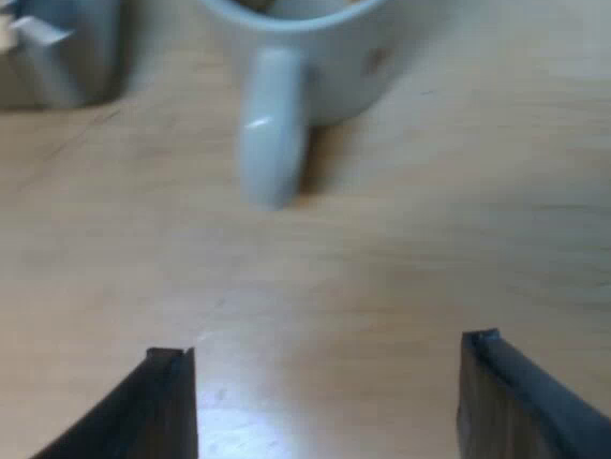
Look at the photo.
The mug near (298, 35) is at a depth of twenty centimetres.
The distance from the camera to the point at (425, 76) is twenty-nine centimetres.
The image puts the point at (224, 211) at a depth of twenty-nine centimetres.
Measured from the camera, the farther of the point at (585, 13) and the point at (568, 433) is the point at (585, 13).
